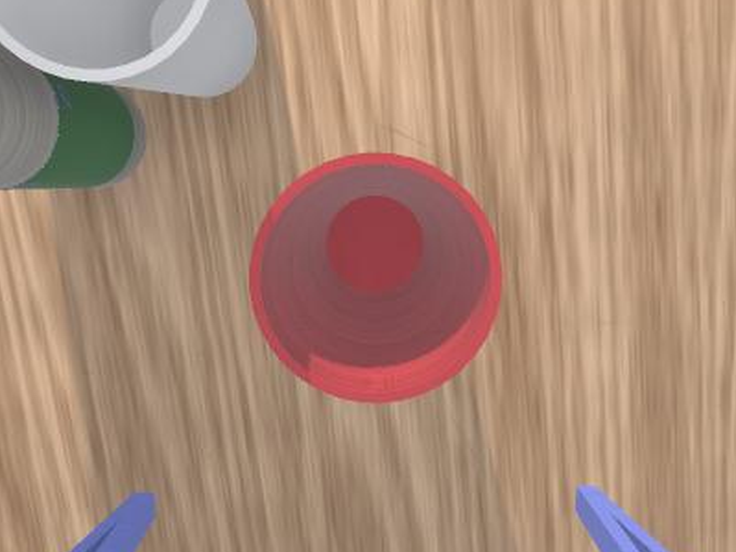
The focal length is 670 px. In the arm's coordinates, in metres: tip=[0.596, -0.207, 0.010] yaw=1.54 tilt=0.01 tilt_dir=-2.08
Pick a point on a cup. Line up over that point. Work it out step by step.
Cup: pixel (375, 277)
Spot straight below the gripper: (369, 362)
Gap right in the image ~ 0.002 m
Gap up in the image ~ 0.014 m
Image right, in the arm's axes = (cos(yaw), sin(yaw)) = (cos(1.54), sin(1.54)) = (0.031, 1.000)
Image up, in the arm's axes = (-sin(yaw), cos(yaw)) = (-1.000, 0.031)
Move = gap right * image right + gap up * image up = 0.002 * (0.031, 1.000) + 0.014 * (-1.000, 0.031) = (-0.014, 0.002) m
New position = tip + move = (0.596, -0.207) + (-0.014, 0.002) = (0.582, -0.205) m
Distance to move = sqrt((-0.014)**2 + 0.002**2) = 0.014 m
Already lined up (within 0.02 m)? 0.014 < 0.02, so yes
